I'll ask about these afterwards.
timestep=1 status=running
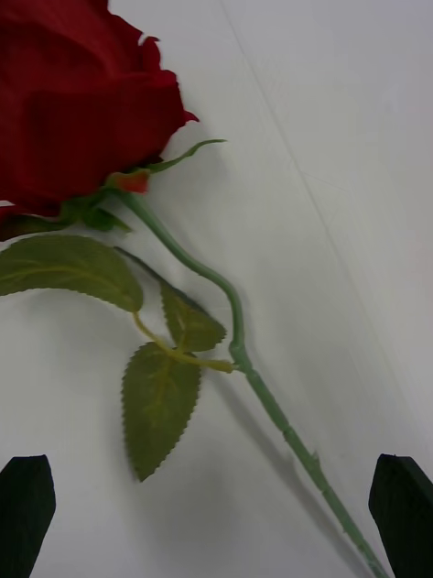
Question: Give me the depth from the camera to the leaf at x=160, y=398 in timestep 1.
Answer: Roughly 15.3 centimeters from the viewpoint.

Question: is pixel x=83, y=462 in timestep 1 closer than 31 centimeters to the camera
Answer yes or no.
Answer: yes

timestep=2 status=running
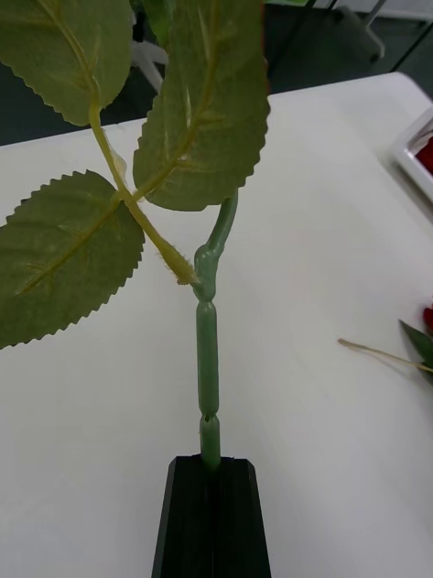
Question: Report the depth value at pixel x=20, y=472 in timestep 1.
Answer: That's 9.0 centimeters.

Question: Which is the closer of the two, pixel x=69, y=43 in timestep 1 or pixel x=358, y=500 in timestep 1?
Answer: Pixel x=69, y=43 in timestep 1 is nearer the lens.

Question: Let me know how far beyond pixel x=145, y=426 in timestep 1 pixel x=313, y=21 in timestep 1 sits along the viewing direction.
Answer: It's 3.8 centimeters farther away.

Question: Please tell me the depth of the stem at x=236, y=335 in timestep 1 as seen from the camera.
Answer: Around 16.6 centimeters.

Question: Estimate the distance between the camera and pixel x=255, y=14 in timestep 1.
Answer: 18.2 centimeters, roughly.

